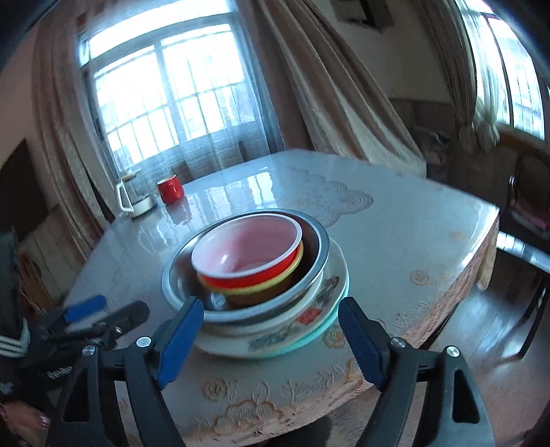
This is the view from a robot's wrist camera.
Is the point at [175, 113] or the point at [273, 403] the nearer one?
the point at [273, 403]

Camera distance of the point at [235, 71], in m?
1.043 m

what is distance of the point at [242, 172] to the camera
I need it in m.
0.809 m

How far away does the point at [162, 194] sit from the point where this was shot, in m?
0.670 m

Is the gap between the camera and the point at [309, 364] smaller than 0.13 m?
no

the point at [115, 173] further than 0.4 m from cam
yes

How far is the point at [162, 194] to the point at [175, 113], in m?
0.782 m

